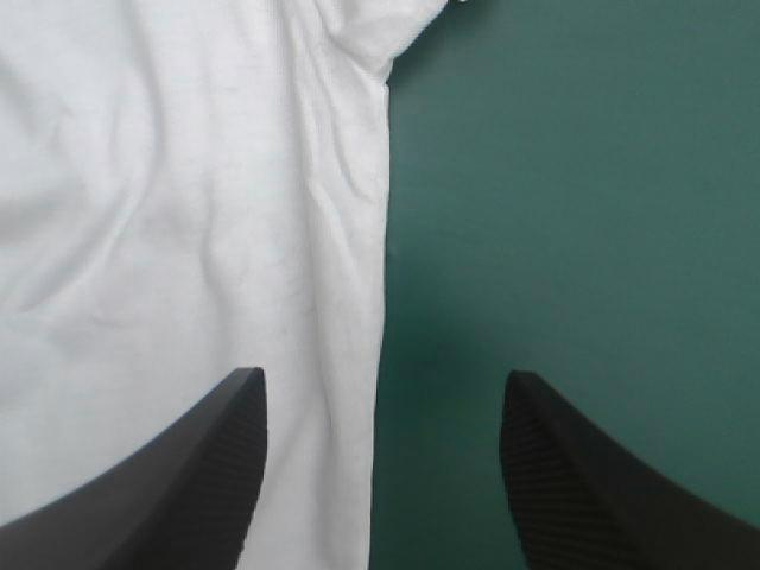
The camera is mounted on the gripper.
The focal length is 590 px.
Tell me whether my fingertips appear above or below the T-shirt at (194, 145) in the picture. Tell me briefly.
The fingertips appear below the T-shirt at (194, 145) in the picture.
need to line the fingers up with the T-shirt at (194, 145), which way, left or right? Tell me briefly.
Left, no doubt.
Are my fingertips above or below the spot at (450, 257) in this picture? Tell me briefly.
The fingertips appear below the spot at (450, 257) in the picture.
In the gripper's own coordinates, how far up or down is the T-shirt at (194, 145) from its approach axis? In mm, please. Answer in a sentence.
It's 37 millimeters up in the gripper's frame.
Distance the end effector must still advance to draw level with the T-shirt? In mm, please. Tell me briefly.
105 millimeters more.
